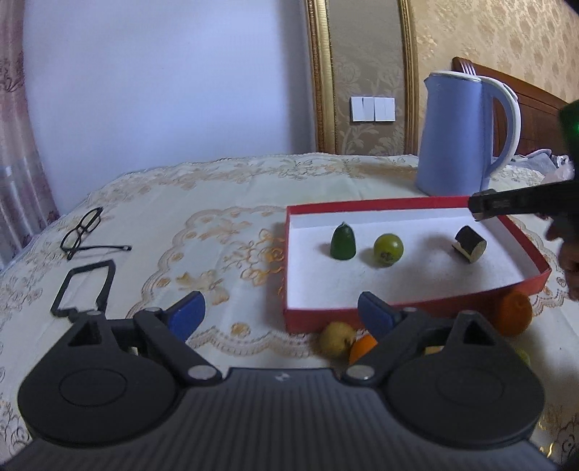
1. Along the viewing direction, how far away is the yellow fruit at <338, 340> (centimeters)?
I'd estimate 19.1 centimeters.
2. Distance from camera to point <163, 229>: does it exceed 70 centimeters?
Nope.
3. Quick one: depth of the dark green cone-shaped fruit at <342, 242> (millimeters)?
It's about 299 millimeters away.
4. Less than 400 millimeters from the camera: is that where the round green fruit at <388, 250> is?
Yep.
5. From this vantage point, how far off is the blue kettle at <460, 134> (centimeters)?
Somewhere near 35.4 centimeters.
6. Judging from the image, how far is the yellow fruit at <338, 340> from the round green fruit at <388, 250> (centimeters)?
Estimated: 12.6 centimeters.
